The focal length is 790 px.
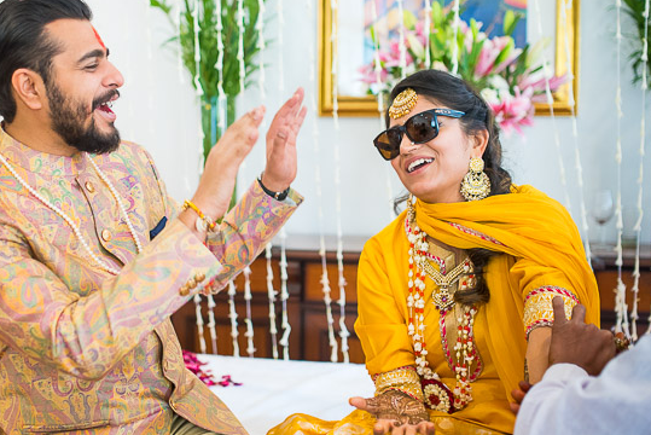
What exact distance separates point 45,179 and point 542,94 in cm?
264

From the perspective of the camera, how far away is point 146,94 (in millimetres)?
4048

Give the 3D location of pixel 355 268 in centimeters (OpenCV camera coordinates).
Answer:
(13, 22, 344)

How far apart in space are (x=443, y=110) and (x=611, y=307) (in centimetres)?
189

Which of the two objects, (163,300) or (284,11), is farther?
(284,11)

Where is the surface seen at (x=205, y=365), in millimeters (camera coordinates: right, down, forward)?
(-381, 471, 2505)

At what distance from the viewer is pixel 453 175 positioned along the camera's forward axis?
1805 millimetres

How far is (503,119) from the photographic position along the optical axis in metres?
3.29

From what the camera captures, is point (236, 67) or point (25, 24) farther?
point (236, 67)

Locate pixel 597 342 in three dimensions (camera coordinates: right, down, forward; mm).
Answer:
(419, 193, 1249)

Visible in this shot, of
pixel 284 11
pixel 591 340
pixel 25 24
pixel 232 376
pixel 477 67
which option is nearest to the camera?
pixel 591 340

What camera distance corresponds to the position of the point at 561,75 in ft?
12.1

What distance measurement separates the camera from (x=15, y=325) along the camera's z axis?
1.33 meters

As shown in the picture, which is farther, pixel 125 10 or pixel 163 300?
pixel 125 10

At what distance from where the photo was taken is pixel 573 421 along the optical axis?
3.22ft

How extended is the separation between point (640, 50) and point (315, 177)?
1594 mm

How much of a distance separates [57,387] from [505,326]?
0.92 metres

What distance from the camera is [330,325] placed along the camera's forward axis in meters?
3.15

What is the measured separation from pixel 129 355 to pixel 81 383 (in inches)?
4.3

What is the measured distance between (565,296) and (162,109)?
2884 millimetres

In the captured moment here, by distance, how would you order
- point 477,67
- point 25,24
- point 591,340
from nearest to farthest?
point 591,340
point 25,24
point 477,67

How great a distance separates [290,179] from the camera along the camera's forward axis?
1645 mm

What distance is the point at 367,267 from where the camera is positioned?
1.85 metres
